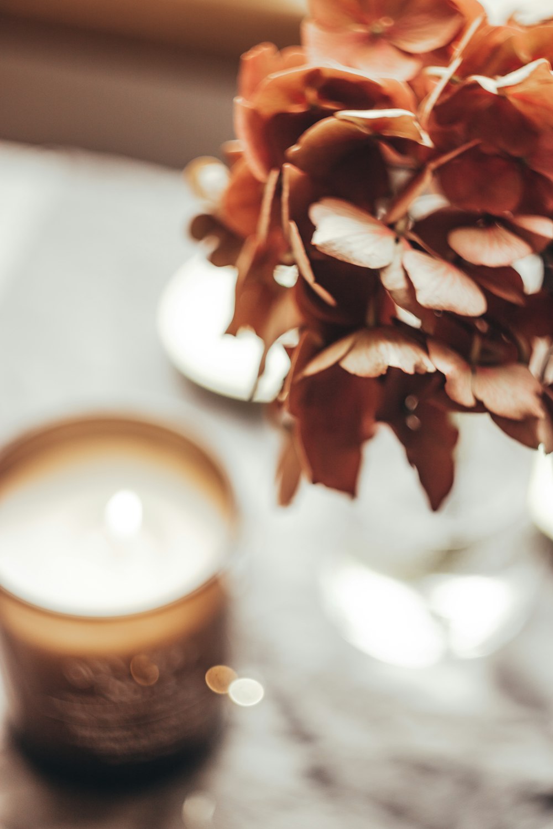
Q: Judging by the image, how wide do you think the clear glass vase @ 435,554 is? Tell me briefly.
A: Around 8.9 centimetres, I'd say.
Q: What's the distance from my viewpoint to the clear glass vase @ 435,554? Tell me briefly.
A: It's 44.1 centimetres away.
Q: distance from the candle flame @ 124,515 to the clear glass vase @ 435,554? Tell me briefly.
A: 11.4 centimetres or so.
